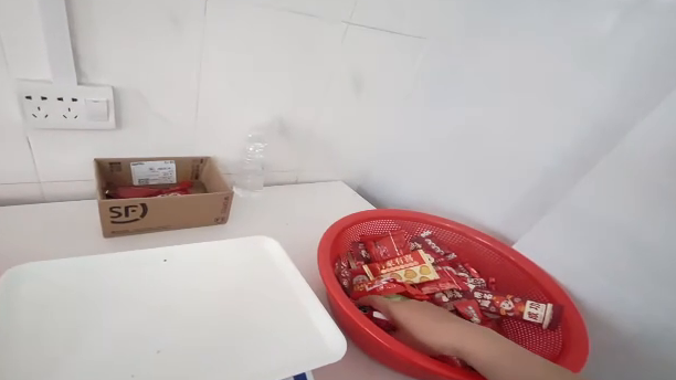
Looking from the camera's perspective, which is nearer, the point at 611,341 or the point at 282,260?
the point at 282,260

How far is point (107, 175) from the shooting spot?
577mm

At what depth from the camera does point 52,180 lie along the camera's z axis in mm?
533

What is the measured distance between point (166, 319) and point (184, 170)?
16.32 inches

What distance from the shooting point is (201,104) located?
0.584 meters

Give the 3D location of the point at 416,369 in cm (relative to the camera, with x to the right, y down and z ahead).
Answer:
(7.9, 24.7, 37.7)

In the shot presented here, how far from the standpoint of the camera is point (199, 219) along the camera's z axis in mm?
586

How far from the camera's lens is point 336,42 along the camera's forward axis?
63.1 cm

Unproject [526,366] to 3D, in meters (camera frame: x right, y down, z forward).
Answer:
(0.163, 0.205, 0.332)

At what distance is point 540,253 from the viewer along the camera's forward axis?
1.847 ft

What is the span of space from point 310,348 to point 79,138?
0.524 metres

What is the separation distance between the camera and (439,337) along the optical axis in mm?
377

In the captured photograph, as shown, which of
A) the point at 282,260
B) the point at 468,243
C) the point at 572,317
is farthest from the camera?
the point at 468,243

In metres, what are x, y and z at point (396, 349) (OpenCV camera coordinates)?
(0.057, 0.218, 0.373)

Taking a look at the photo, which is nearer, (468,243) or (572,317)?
(572,317)

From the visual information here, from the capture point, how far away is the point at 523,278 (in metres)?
0.568

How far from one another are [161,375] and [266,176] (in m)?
0.527

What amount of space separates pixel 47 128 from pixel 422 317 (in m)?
0.612

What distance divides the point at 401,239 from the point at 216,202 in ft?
1.033

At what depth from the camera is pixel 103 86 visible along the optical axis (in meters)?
0.467

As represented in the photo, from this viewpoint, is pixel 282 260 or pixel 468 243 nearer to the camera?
pixel 282 260

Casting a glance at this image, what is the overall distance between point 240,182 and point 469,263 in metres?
0.479

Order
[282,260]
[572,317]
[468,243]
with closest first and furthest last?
[282,260], [572,317], [468,243]
